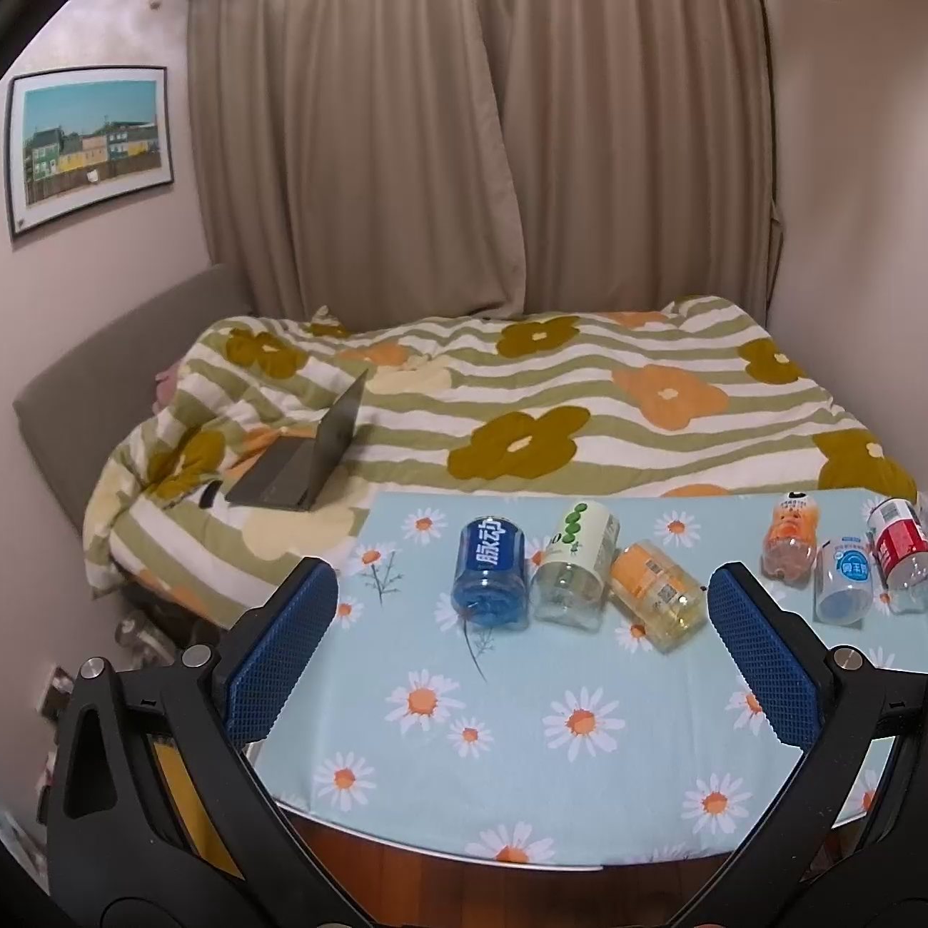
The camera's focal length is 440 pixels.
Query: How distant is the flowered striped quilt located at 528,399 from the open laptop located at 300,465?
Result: 0.565 m.
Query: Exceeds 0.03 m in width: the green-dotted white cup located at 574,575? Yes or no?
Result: Yes.
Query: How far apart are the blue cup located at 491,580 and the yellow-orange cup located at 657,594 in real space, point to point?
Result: 0.140 m.
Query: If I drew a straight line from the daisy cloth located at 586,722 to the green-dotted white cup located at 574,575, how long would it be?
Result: 0.129 m.
